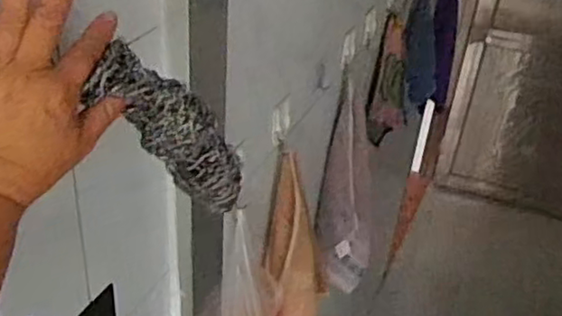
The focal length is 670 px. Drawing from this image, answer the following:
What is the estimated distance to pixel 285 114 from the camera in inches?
39.12

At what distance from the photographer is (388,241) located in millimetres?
2804

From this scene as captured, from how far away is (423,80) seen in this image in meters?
1.836

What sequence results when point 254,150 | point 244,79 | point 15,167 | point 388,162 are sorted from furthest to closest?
point 388,162 → point 254,150 → point 244,79 → point 15,167

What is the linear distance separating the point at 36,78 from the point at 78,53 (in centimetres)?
3.6

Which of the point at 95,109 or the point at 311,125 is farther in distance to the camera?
the point at 311,125

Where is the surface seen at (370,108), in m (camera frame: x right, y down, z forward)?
(0.200, -0.109, 1.494)

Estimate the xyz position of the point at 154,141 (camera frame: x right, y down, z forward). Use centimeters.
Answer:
(-8.5, -1.1, 46.1)

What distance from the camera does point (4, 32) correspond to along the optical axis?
403 millimetres

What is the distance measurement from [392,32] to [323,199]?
1.370 ft

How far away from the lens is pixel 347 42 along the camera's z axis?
1204 millimetres

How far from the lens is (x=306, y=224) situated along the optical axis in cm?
107.2

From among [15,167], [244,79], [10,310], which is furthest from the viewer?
[244,79]

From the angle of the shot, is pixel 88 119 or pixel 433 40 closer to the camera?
pixel 88 119

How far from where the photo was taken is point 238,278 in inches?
36.45

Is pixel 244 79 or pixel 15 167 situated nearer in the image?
pixel 15 167

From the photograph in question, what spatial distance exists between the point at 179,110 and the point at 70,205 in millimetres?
173

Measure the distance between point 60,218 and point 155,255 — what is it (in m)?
0.213

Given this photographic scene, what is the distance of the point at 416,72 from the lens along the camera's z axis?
1.819 m

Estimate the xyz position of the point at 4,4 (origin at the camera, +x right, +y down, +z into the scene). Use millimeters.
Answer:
(-163, -90, 404)

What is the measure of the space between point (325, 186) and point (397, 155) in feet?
4.212

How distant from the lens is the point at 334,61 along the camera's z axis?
1.175 m
